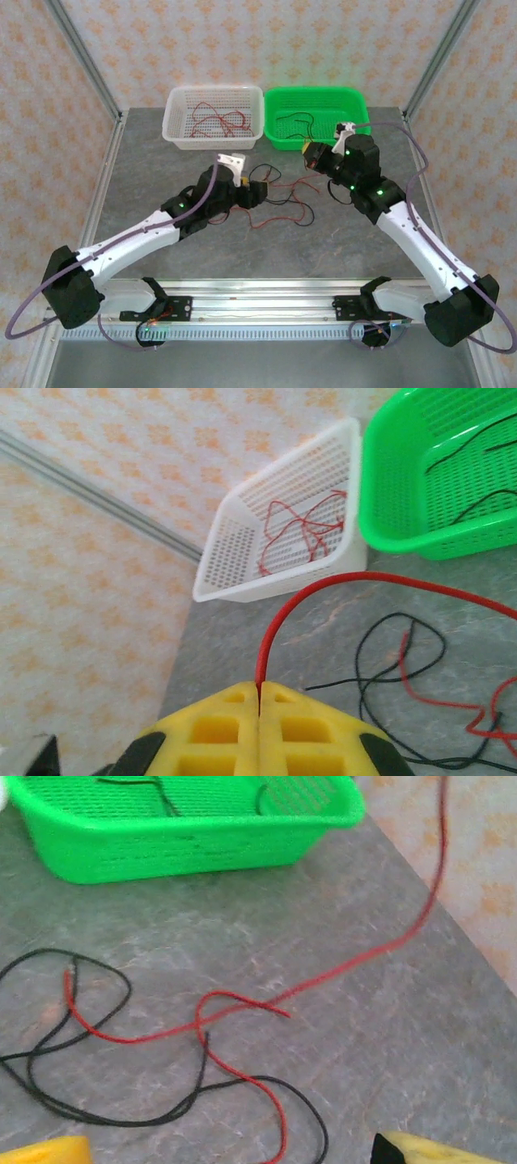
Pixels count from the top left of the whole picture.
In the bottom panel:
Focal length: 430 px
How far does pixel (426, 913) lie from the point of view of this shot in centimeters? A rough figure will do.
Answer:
~62 cm
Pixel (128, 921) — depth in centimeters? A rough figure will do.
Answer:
~39 cm
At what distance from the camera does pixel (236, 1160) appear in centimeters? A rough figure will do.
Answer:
~31 cm
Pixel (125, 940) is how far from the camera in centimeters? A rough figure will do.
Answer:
~37 cm
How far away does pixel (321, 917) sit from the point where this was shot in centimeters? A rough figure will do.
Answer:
~51 cm
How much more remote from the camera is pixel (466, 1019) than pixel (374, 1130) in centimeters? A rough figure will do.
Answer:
~15 cm
